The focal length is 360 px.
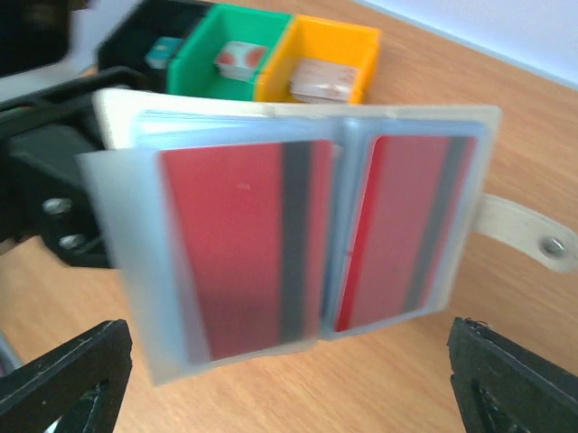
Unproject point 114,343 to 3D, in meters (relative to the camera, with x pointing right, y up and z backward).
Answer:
(-0.043, -0.032, -0.087)

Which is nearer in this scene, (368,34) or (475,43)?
(368,34)

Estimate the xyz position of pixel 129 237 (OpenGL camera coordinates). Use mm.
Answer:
(-46, -7, -104)

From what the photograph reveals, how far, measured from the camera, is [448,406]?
12.38 inches

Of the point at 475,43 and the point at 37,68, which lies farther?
the point at 475,43

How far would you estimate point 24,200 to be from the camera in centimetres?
13.7

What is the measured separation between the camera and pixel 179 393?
0.337 metres

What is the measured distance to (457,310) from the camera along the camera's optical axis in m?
0.354

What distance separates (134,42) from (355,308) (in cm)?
54.7

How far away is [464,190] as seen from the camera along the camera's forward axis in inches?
5.76

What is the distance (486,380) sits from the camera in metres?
0.077

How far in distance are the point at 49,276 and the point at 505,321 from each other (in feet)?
1.621

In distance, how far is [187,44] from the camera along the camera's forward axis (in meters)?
0.469

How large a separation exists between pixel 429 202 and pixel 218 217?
8.4 cm

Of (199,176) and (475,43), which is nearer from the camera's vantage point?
(199,176)

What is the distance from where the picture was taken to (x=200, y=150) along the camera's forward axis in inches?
3.87

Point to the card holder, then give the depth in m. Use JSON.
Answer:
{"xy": [298, 234], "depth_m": 0.122}

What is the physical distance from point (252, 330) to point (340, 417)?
0.238 meters
